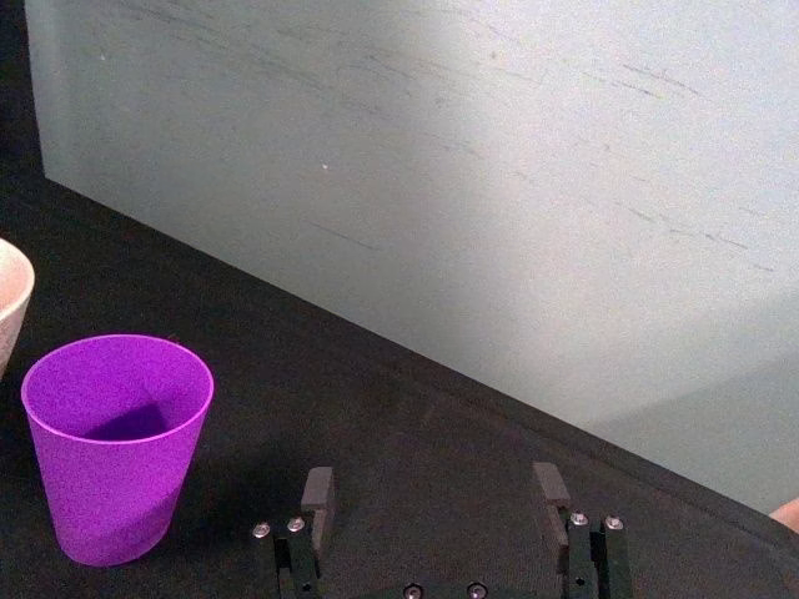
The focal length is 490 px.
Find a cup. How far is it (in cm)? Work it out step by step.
Pixel: (117, 404)
Endpoints: (104, 335), (154, 543)
Span in pixels = √((154 - 104)² + (543 - 335)²) = 214 px
Real span ≈ 9.5 cm
Depth = focal length × real span / span in pixels = 490 × 9.5 / 214 = 21.8 cm
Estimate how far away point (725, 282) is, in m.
0.623
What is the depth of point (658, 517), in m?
0.349
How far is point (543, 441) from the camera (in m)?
0.380
